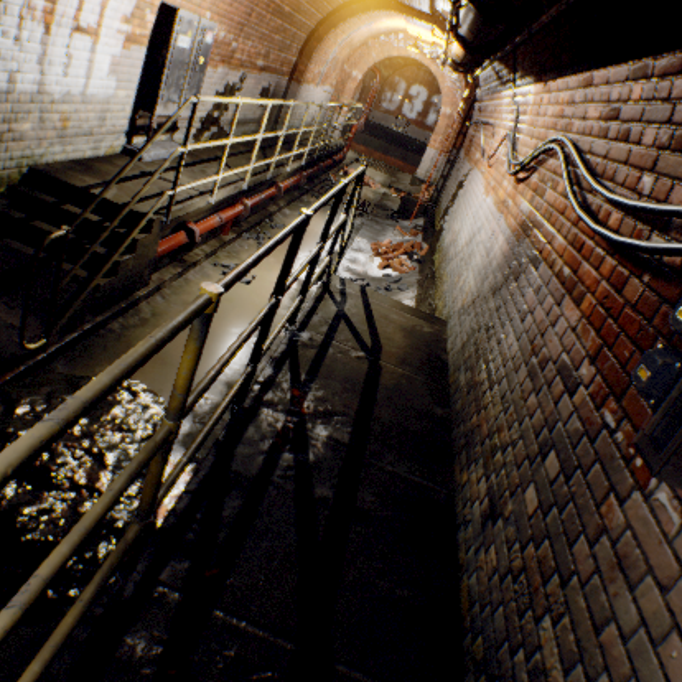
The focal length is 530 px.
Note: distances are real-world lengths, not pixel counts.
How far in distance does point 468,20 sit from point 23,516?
4.48m

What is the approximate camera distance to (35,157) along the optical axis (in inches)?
206

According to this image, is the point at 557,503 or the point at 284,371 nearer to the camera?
the point at 557,503

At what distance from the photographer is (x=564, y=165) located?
310 centimetres

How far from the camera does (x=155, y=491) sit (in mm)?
1919

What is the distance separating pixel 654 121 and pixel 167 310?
16.1 feet

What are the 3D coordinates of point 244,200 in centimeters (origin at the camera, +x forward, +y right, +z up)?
(827, -155, 229)

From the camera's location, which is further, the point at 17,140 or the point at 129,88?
the point at 129,88

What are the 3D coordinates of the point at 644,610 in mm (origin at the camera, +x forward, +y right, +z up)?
(1411, 768, -671)

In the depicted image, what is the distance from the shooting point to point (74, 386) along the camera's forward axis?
4.17 m

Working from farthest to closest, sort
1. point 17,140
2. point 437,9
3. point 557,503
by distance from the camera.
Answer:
point 437,9 → point 17,140 → point 557,503

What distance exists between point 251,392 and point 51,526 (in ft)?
4.34

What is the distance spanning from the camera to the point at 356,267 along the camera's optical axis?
29.2ft

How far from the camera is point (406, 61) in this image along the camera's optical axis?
29.0m

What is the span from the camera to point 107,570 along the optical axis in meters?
1.80

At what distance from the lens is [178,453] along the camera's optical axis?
13.5 ft

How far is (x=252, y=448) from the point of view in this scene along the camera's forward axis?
294 centimetres

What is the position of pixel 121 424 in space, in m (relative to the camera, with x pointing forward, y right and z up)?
(4.02, -1.65, -0.60)

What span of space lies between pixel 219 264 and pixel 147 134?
1.94 m

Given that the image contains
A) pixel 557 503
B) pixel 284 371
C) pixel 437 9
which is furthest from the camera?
pixel 437 9

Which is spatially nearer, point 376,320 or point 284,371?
point 284,371

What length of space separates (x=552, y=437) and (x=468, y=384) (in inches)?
63.2

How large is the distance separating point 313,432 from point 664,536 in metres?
2.09
